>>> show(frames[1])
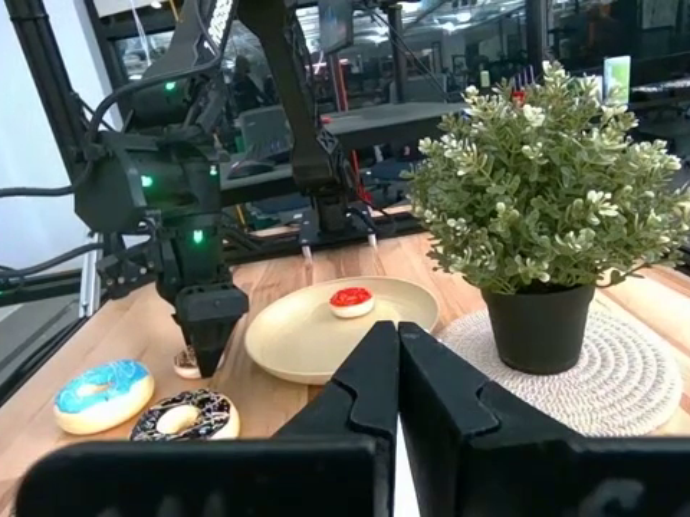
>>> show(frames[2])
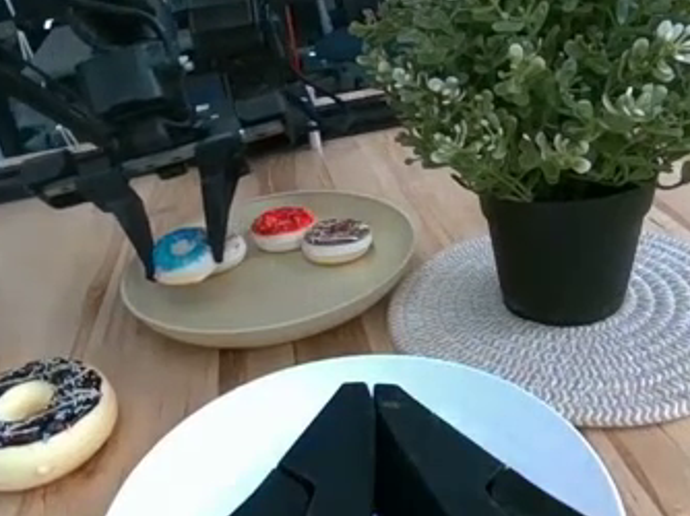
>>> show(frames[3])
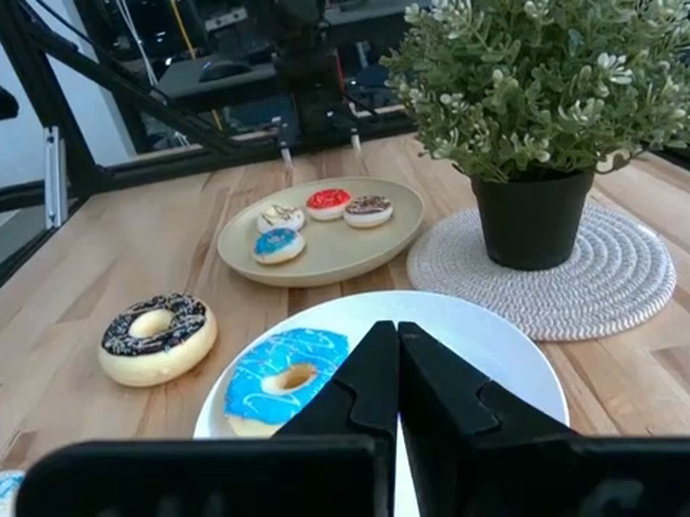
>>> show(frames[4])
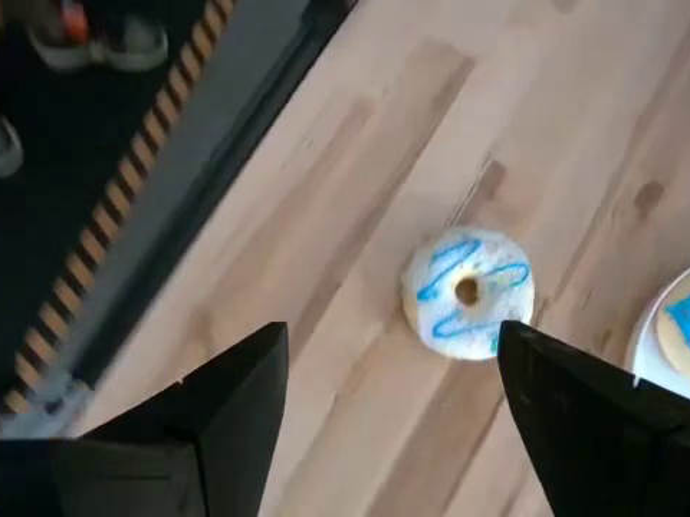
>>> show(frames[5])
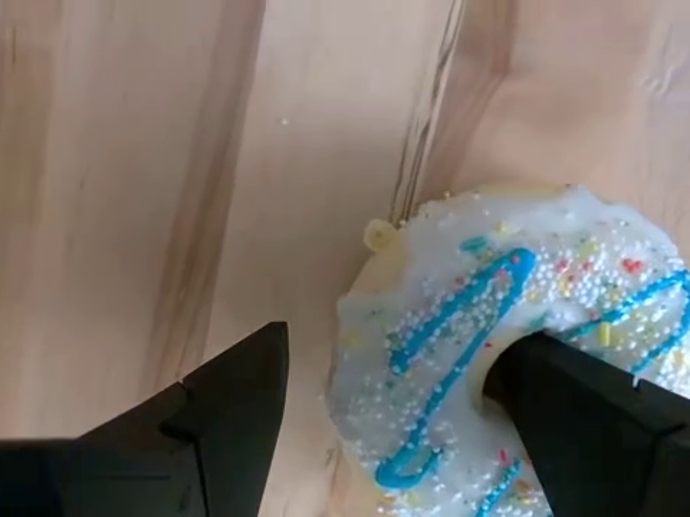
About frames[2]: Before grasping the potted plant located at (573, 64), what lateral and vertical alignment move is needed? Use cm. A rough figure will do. Go 9 centimetres to the right and 5 centimetres up.
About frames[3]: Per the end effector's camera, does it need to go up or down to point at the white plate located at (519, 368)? Go down to aim at the white plate located at (519, 368).
